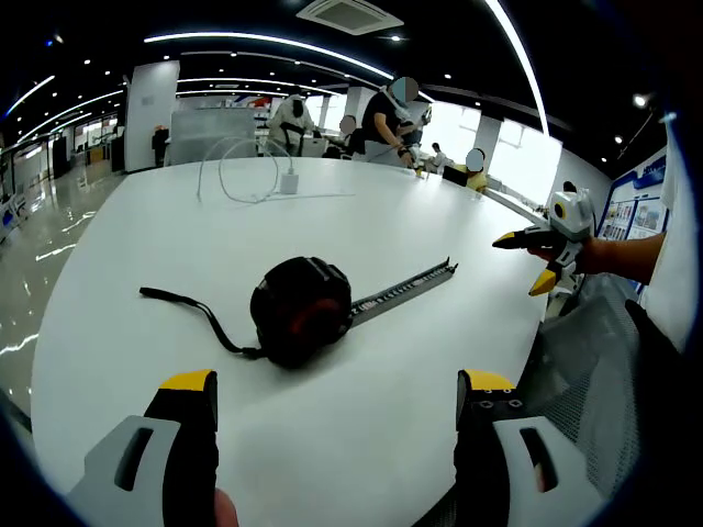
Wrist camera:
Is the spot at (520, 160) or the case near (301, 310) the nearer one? The case near (301, 310).
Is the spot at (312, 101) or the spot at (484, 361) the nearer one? The spot at (484, 361).
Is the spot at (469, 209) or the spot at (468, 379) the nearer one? The spot at (468, 379).
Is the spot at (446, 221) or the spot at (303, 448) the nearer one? The spot at (303, 448).
